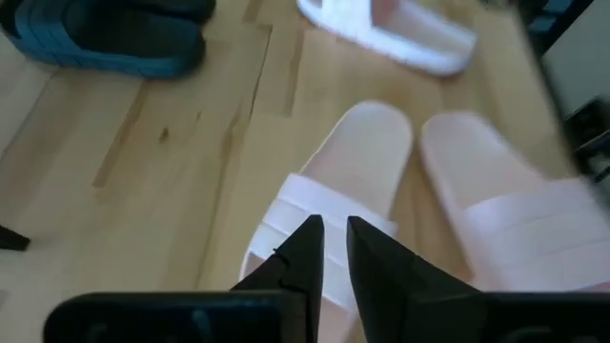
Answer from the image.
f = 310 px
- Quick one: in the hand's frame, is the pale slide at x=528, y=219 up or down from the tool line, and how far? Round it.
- down: 0.05 meters
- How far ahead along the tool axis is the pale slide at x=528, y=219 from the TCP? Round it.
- 0.10 meters
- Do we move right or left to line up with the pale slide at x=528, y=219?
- right
